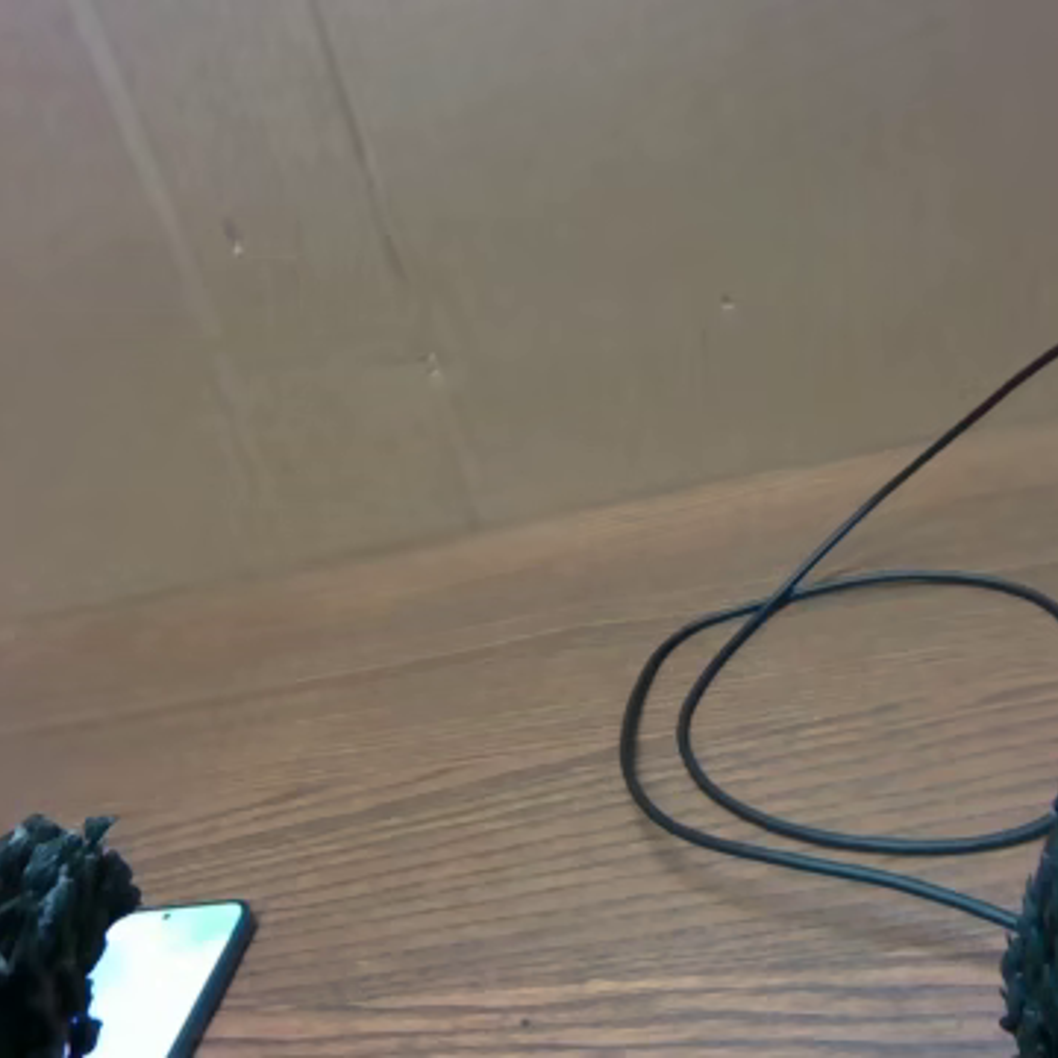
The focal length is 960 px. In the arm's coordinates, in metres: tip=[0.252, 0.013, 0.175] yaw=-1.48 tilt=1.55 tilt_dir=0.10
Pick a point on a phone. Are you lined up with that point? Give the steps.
Phone: pixel (177, 944)
Where the gripper would land, going straight down: below the image
Error right in the image ≈ -0.207 m
Error up in the image ≈ 0.186 m
Image right, in the arm's axes = (cos(yaw), sin(yaw)) = (cos(-1.48), sin(-1.48)) = (0.091, -0.996)
Image up, in the arm's axes = (-sin(yaw), cos(yaw)) = (0.996, 0.091)
Move = error right * image right + error up * image up = -0.207 * (0.091, -0.996) + 0.186 * (0.996, 0.091) = (0.166, 0.223) m
Goal = tip + move = (0.252, 0.013) + (0.166, 0.223) = (0.418, 0.236) m
Length of the move = sqrt(0.166^2 + 0.223^2) = 0.278 m
Lined up (within 0.02 m)? 0.278 >= 0.02, so no
